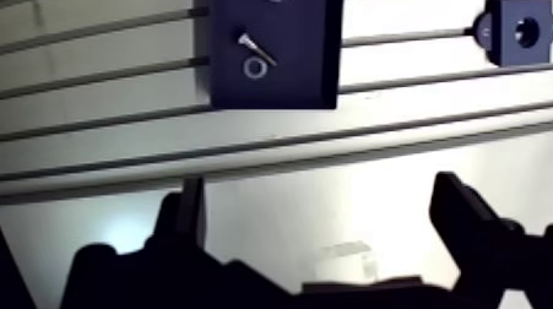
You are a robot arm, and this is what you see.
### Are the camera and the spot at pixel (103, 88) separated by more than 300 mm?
Yes.

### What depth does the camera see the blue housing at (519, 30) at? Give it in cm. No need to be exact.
Roughly 48 cm.

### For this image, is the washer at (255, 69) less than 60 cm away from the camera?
Yes.

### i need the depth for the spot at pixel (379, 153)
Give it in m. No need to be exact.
Roughly 0.52 m.

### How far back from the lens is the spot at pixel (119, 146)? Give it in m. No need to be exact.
Roughly 0.49 m.

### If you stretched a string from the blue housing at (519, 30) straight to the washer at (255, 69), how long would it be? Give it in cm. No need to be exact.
Roughly 31 cm.

